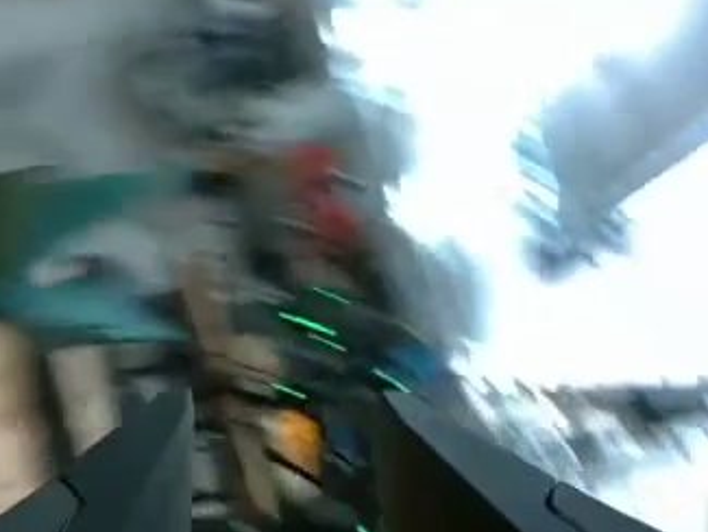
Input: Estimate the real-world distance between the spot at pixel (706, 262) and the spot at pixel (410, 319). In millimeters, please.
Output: 1376 millimeters.
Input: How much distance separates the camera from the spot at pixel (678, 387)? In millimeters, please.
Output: 3539 millimeters.
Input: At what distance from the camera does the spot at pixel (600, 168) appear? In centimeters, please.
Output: 377.4 centimeters.
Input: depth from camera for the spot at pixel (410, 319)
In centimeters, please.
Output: 378.3 centimeters.
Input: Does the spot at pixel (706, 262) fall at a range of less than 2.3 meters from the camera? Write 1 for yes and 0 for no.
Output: 0
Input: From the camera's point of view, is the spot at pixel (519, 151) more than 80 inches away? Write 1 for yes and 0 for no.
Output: 1
